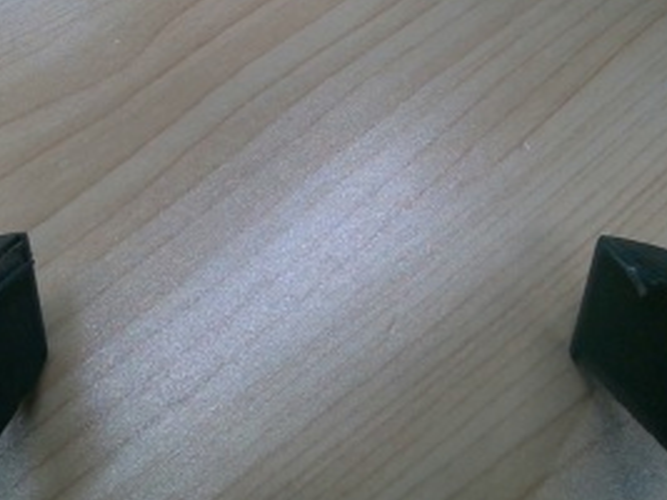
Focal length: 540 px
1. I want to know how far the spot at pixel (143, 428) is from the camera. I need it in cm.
8.8cm.
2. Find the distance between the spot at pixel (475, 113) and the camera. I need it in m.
0.123m.
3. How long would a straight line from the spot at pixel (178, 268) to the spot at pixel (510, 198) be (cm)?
6.8cm.
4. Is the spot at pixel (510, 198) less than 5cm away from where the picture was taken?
No.
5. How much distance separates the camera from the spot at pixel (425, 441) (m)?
0.094m.
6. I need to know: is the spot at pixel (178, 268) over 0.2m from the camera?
No.
